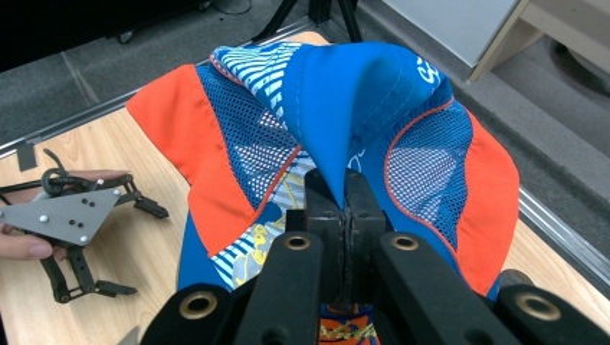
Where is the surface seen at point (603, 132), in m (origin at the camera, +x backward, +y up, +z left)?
(-1.332, 0.168, -1.281)

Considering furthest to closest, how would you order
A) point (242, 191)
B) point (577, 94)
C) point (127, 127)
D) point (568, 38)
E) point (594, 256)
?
point (577, 94)
point (568, 38)
point (594, 256)
point (127, 127)
point (242, 191)

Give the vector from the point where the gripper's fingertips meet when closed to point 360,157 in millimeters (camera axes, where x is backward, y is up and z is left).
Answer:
(-31, 13, -17)

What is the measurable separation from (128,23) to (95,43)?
224 mm

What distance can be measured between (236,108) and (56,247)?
0.300 metres

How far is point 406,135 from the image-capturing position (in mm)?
145

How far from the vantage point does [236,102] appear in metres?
0.150

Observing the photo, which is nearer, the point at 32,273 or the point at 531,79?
the point at 32,273

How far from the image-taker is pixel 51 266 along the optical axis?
0.979ft

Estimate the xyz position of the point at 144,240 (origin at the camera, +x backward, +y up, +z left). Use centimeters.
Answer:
(-39.8, -8.8, 20.4)

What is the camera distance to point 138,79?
136.1cm

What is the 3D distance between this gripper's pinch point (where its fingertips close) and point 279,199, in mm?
35

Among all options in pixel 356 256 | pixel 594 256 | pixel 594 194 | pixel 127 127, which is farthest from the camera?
pixel 594 194

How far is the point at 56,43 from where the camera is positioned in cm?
122.6

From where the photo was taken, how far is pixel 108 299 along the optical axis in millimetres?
362

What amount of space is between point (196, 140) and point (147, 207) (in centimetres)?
27.5

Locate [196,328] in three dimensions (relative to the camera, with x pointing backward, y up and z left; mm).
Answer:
(-50, -25, 18)

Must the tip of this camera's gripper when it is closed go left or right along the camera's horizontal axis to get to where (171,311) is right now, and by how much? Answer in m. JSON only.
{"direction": "left", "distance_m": 0.032}

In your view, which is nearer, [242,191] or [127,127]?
[242,191]

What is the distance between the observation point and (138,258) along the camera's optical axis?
0.387 meters

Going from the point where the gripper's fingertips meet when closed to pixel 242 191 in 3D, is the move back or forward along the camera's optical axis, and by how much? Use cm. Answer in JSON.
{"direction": "forward", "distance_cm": 3.3}

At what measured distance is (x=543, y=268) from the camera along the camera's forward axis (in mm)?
412

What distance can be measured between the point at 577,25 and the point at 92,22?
5.875 ft

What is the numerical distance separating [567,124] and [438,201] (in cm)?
164.0

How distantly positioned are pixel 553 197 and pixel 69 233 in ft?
4.758

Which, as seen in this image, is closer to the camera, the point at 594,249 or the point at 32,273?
the point at 32,273

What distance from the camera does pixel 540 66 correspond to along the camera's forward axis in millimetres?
1527
